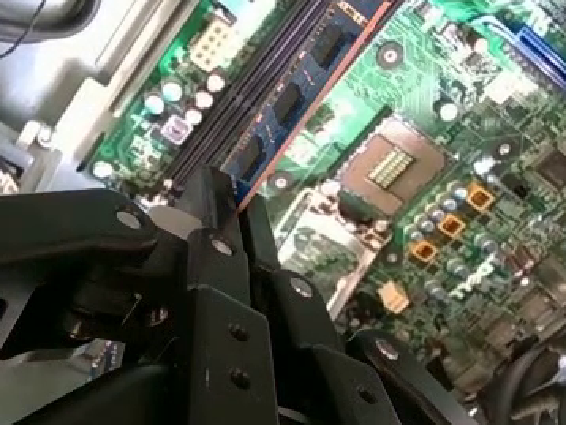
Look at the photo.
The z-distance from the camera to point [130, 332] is 109 mm.
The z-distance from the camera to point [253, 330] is 93 mm.
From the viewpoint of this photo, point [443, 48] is 283 mm away.
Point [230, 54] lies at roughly 264 mm from the camera.
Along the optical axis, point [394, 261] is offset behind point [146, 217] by 220 mm.
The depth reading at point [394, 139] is 298 mm.
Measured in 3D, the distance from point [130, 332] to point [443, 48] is 219 mm.
